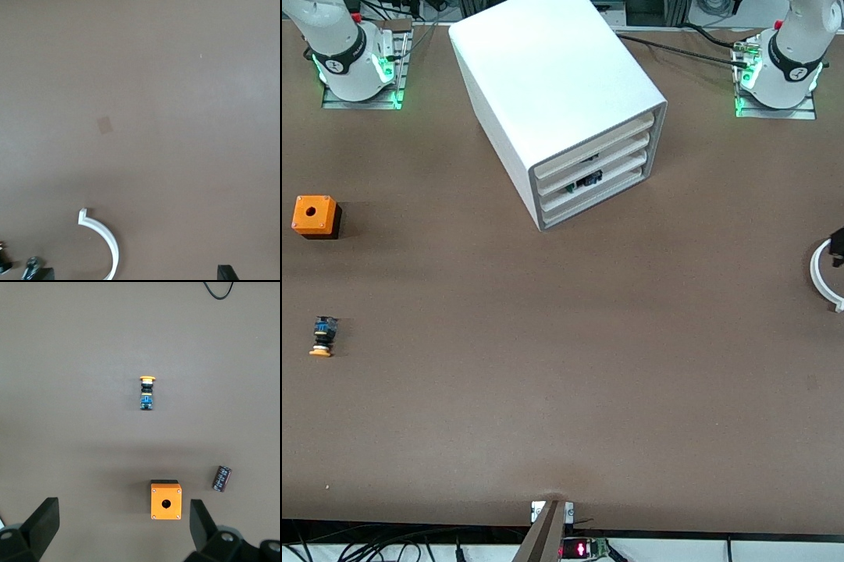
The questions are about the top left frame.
[request] How far must you still advance to be level with the white curved clip @ 114,258?
[reply] Still 360mm.
[request] How far should the hand move laterally to line up with the white curved clip @ 114,258?
[reply] It comes to 67mm left.
